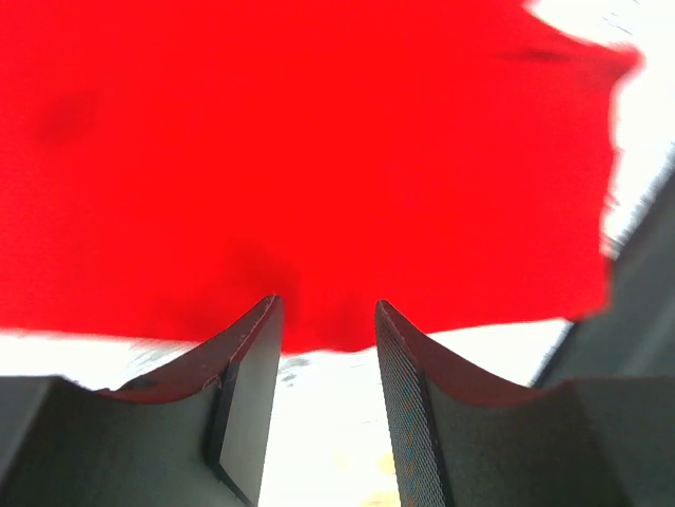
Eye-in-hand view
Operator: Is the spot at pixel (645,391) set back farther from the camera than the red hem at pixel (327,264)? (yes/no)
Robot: No
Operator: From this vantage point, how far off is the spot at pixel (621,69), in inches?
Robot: About 8.5in
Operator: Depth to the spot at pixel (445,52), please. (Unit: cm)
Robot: About 19.9cm
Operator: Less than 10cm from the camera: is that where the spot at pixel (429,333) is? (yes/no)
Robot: No
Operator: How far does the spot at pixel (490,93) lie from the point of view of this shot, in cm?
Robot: About 20.9cm
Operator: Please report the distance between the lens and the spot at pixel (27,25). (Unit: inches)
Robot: About 6.7in
